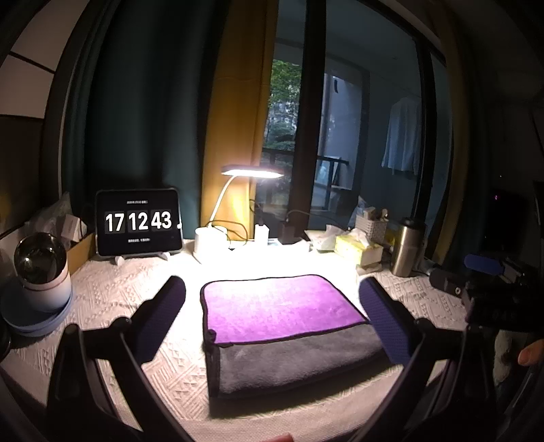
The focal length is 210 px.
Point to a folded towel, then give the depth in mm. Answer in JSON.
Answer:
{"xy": [282, 316], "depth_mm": 351}

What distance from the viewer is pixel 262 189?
833 millimetres

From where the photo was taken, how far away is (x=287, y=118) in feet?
2.482

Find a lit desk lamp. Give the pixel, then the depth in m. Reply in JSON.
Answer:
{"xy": [252, 173], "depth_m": 0.438}

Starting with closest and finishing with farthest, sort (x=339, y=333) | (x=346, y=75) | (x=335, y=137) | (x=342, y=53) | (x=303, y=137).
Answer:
(x=339, y=333)
(x=303, y=137)
(x=342, y=53)
(x=346, y=75)
(x=335, y=137)

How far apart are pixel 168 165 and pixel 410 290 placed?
74.0 cm

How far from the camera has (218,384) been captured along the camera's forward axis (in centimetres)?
18.1

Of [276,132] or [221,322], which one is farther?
[276,132]

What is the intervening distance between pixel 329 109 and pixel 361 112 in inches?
16.14

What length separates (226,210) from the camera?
59.1 centimetres

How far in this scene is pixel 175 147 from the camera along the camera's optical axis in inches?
20.01

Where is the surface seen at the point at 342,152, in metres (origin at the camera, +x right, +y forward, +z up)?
(0.903, 2.429, 0.835)

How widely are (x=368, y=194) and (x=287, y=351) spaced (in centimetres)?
238.8

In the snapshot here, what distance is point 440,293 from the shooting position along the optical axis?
400 millimetres

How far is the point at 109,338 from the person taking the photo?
52mm

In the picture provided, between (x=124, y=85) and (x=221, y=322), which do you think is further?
(x=124, y=85)

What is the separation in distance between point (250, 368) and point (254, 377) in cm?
1.9

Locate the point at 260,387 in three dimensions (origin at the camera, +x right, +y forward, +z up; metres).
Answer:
(-0.012, 0.189, -0.201)

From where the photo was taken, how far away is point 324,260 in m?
0.604

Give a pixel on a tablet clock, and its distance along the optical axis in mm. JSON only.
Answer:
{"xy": [138, 221], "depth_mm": 474}

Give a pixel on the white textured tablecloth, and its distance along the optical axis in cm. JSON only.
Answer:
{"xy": [112, 296], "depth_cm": 30.4}
